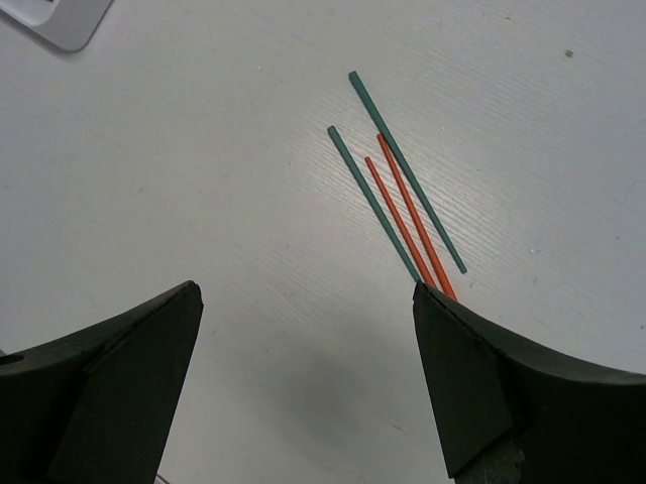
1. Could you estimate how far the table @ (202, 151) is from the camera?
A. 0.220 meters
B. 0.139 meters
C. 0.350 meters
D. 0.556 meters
C
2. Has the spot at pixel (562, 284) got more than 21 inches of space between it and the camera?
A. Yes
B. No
B
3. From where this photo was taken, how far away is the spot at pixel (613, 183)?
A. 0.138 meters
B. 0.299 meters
B
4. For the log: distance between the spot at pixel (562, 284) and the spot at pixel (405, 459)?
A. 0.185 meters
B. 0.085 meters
A
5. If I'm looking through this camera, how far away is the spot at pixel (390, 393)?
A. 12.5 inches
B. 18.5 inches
A
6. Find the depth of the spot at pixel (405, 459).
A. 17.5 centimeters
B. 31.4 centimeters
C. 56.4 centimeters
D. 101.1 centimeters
B
